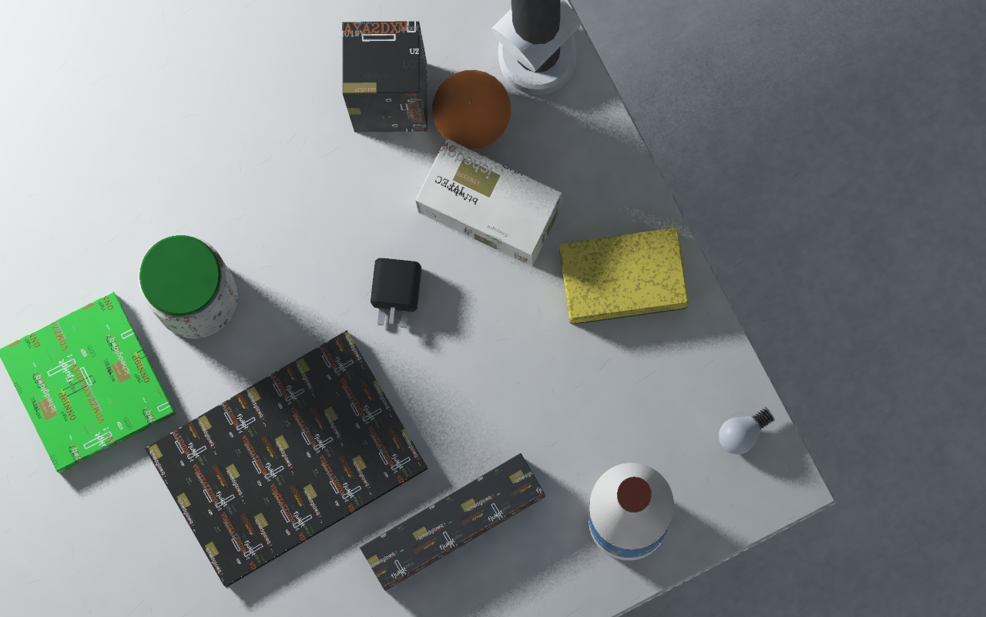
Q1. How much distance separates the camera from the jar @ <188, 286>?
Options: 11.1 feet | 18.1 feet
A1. 11.1 feet

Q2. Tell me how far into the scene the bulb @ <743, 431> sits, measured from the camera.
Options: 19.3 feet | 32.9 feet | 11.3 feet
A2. 11.3 feet

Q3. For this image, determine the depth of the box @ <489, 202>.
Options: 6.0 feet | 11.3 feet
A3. 11.3 feet

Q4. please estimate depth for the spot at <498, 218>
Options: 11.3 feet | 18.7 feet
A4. 11.3 feet

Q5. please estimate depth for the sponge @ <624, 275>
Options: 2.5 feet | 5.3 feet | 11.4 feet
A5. 11.4 feet

